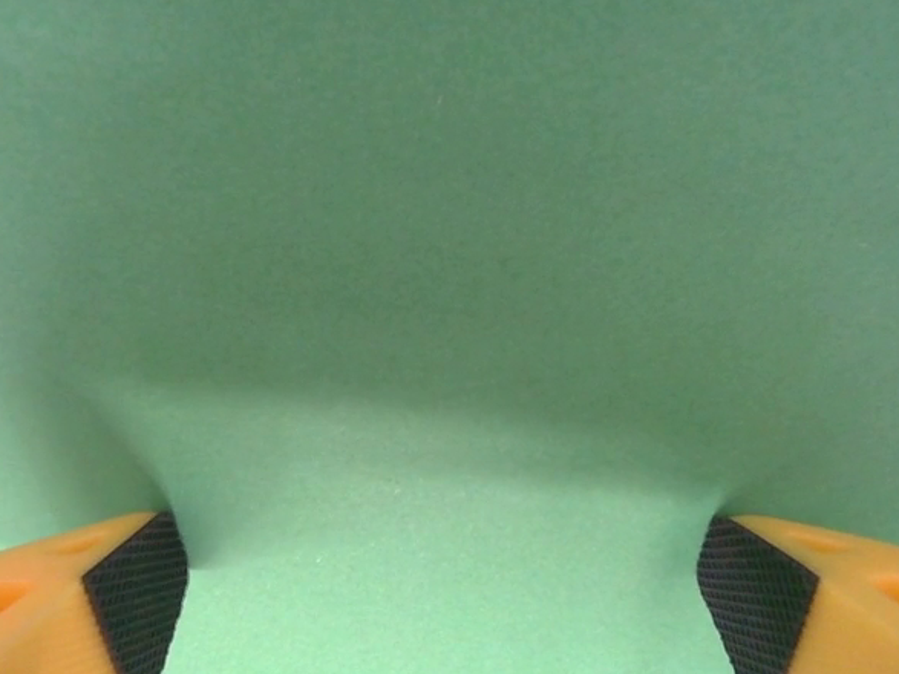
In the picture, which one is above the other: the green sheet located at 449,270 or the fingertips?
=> The green sheet located at 449,270.
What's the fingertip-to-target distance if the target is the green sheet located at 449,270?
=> 46 mm.
